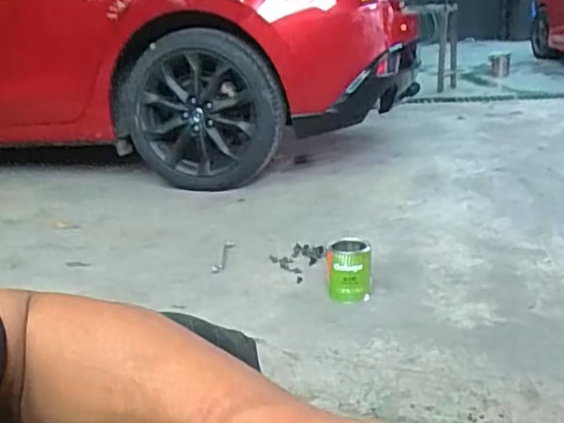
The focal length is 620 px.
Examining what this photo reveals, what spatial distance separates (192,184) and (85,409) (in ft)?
8.716

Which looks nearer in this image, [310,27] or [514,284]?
[514,284]

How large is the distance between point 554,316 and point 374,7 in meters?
1.825

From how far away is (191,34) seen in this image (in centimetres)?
277.6

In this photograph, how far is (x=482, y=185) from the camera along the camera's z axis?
7.970 feet

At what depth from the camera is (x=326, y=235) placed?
78.32 inches

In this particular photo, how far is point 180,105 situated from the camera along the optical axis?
289.9 centimetres

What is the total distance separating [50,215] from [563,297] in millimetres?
2061

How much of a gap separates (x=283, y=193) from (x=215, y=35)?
0.789 m

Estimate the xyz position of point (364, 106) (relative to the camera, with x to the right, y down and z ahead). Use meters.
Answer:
(0.351, -0.448, 2.634)

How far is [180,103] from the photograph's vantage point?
2910mm

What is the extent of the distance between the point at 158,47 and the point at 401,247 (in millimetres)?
1553

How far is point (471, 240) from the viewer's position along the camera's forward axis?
186.1 cm

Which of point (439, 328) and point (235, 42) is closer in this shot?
point (439, 328)

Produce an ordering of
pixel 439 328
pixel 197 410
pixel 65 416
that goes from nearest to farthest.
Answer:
pixel 197 410 < pixel 65 416 < pixel 439 328

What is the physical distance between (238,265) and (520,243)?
83.0cm

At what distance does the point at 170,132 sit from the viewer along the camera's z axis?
2.903 meters

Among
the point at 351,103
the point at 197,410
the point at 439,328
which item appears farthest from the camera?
the point at 351,103

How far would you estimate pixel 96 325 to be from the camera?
312mm

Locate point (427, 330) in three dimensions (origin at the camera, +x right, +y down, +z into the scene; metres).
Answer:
(0.338, 0.276, 1.419)

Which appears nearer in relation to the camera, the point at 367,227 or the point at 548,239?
the point at 548,239

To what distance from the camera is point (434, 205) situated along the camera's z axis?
7.454 ft

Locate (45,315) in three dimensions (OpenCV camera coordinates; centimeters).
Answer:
(-12.5, 5.5, 32.5)
